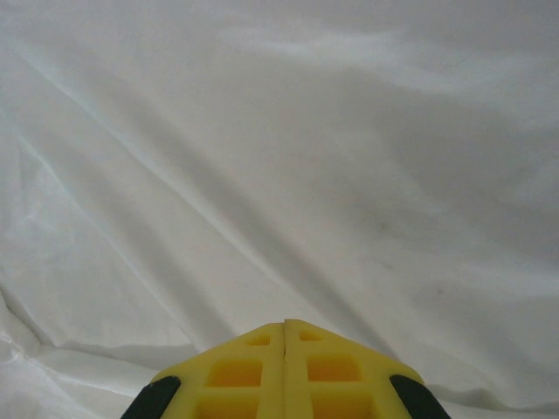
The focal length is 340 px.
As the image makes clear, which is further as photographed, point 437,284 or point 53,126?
point 53,126

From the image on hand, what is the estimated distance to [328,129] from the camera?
12.3cm

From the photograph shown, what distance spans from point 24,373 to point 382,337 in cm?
27.2

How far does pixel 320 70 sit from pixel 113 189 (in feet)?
0.401

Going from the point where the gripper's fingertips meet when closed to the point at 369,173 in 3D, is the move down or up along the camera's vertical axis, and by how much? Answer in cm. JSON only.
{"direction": "up", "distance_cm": 4.8}

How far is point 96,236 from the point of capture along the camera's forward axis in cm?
18.9

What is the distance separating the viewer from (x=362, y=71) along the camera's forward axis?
11.5 cm

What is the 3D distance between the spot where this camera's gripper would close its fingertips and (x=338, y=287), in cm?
4.5

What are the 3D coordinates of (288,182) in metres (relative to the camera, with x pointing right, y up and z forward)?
(0.003, 0.011, 0.134)

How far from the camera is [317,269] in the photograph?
5.31 inches

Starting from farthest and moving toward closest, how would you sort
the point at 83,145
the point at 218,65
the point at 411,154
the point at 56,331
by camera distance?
1. the point at 56,331
2. the point at 83,145
3. the point at 218,65
4. the point at 411,154

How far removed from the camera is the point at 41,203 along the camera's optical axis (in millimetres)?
205

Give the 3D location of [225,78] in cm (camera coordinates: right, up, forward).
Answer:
(-2.2, 5.3, 13.7)

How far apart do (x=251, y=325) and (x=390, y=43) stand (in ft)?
0.408

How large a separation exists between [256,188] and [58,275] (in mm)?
156

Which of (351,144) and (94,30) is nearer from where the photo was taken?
(351,144)

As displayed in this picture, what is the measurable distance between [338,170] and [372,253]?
0.108ft

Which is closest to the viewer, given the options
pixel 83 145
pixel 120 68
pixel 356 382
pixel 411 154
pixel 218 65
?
pixel 356 382

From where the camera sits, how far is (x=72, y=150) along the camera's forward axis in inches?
7.25

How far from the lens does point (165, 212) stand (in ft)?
0.536

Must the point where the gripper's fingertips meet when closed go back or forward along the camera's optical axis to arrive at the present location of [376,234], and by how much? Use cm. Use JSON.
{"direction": "forward", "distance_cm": 3.0}

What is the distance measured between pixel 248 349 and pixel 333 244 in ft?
0.212

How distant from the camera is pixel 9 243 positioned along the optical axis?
0.229m

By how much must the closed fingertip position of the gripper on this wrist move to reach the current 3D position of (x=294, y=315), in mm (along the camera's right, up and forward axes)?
(5, -9, 49)

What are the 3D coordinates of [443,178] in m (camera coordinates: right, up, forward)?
(0.053, 0.010, 0.110)

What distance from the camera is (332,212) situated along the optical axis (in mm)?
128

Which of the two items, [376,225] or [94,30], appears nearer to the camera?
[376,225]
